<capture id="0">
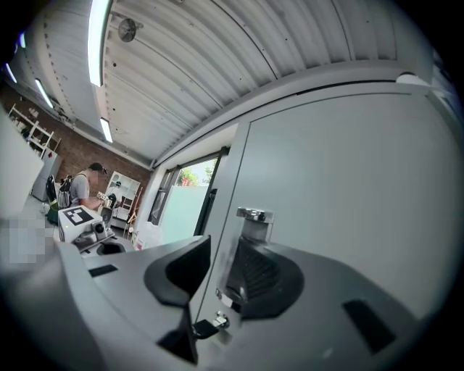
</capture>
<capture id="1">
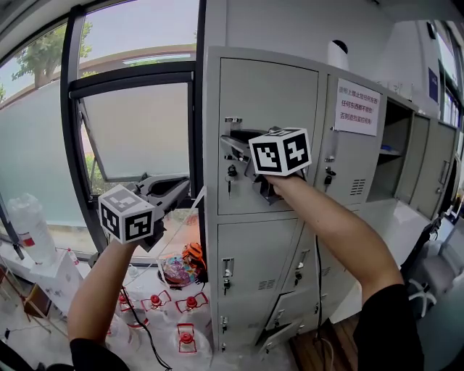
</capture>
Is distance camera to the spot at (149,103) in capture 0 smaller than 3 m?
yes
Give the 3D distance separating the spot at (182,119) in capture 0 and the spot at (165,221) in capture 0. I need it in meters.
~2.02 m
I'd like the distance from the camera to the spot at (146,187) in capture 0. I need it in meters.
~3.50 m
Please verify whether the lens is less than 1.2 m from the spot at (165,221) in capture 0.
no
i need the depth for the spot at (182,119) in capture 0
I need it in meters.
~1.54 m
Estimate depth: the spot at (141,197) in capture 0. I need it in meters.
~3.40 m
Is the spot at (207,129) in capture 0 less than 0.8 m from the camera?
no
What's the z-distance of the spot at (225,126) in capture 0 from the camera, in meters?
~1.19 m
